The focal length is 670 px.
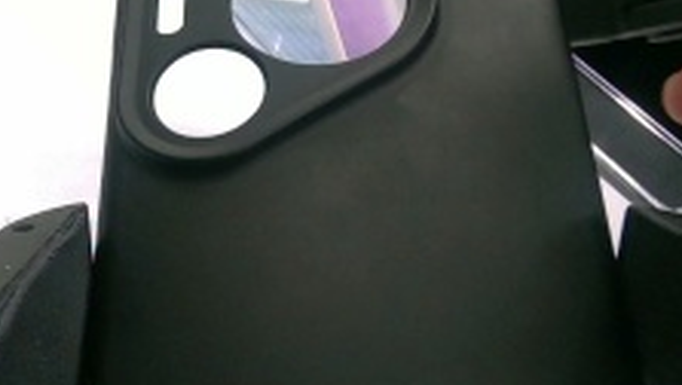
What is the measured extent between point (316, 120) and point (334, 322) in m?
0.03

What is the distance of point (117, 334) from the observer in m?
0.08

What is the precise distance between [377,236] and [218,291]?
0.072ft

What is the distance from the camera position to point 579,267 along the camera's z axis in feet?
0.29

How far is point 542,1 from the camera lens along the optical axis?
0.10 metres

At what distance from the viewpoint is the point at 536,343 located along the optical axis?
0.274ft

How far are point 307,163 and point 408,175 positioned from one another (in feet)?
0.04

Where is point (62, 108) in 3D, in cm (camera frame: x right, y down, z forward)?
(-9.8, -3.0, 22.8)

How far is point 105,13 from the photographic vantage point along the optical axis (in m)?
0.29

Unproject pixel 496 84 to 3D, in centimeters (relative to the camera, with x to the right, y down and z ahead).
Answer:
(2.2, -1.5, 9.7)

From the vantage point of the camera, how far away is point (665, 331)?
3.31 inches

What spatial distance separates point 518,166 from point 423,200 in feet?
0.04

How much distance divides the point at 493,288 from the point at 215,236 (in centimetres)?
3.7

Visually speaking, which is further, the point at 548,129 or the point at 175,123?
the point at 175,123

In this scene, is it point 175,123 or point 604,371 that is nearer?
point 604,371

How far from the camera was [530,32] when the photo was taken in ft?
0.33

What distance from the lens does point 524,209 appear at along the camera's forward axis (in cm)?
8.9

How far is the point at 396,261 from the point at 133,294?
1.37 inches

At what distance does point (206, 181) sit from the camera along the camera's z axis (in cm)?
9.0

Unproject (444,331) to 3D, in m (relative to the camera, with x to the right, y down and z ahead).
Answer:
(0.013, 0.017, 0.083)
